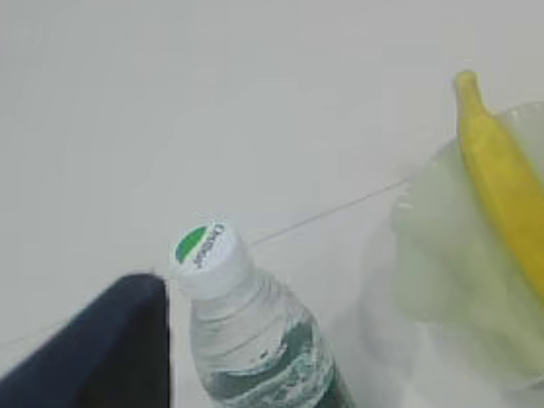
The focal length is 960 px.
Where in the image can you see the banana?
(539, 225)

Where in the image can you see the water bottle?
[275, 383]

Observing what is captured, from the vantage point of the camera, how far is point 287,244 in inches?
26.07

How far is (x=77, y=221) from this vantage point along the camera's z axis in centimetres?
75.5

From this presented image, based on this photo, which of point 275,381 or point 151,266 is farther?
point 151,266

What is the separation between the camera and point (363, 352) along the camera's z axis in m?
0.575

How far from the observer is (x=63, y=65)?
93.4cm

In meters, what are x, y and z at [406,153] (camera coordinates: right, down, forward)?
(0.097, -0.036, 0.689)

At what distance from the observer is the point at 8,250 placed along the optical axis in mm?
756

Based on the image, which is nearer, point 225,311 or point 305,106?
point 225,311

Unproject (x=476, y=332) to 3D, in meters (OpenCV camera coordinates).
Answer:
(0.113, 0.071, 0.532)

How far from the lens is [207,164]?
0.754 meters

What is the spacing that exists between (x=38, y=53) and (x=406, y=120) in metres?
0.422

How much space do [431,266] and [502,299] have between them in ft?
0.155

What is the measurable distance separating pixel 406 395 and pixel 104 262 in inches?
10.33

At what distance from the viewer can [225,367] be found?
440mm

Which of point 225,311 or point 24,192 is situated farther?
point 24,192

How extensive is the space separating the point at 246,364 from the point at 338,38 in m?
0.447

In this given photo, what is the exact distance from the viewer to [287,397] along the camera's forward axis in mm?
449
